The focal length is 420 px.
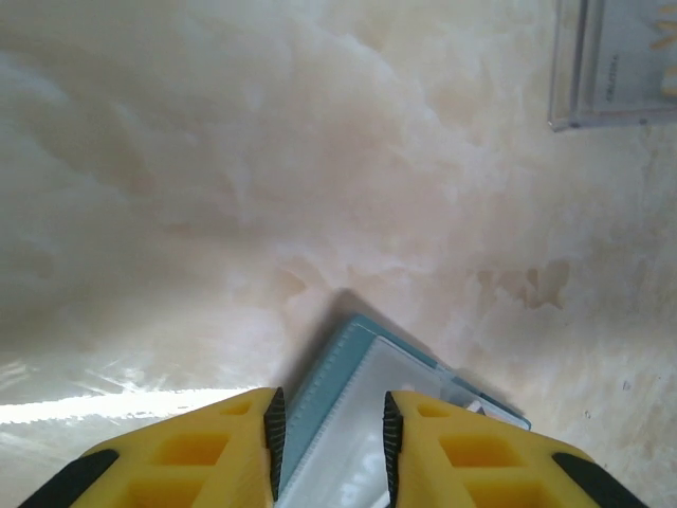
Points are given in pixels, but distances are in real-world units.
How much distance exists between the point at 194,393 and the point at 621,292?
0.266 metres

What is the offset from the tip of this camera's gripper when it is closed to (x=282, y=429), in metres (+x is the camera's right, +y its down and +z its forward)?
(-0.012, 0.005, 0.001)

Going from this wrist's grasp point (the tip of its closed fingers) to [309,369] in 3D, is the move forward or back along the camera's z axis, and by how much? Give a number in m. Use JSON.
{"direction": "forward", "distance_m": 0.050}

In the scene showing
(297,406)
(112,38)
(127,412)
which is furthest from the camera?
(297,406)

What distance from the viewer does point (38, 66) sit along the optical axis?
0.285ft

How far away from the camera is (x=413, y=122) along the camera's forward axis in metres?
0.143

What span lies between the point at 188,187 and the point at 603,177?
0.213m

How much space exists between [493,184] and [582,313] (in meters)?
0.122

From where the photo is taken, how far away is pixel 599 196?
220 millimetres

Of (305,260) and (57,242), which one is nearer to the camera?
(57,242)

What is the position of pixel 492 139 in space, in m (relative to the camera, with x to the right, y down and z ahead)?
(0.064, -0.047, 0.166)

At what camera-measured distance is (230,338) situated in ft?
0.410

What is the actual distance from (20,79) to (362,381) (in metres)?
0.128

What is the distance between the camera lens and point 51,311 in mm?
98

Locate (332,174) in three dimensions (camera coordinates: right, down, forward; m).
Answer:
(0.000, -0.026, 0.131)

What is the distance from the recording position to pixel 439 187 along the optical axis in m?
0.156

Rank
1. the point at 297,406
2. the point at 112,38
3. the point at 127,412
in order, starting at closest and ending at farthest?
the point at 112,38, the point at 127,412, the point at 297,406

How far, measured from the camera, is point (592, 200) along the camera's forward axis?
8.56 inches

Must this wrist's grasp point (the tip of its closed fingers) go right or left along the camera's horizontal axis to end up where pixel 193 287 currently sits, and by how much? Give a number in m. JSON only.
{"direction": "left", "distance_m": 0.039}

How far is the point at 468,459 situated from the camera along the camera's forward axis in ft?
0.234

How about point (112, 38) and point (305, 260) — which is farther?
point (305, 260)

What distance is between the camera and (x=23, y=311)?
96mm

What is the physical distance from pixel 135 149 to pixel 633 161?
0.834 feet

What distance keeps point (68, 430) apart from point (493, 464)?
0.103 metres

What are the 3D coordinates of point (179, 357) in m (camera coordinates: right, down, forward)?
(-0.043, 0.028, 0.118)

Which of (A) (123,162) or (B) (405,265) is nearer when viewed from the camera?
(A) (123,162)

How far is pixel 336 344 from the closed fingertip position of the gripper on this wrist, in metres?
0.049
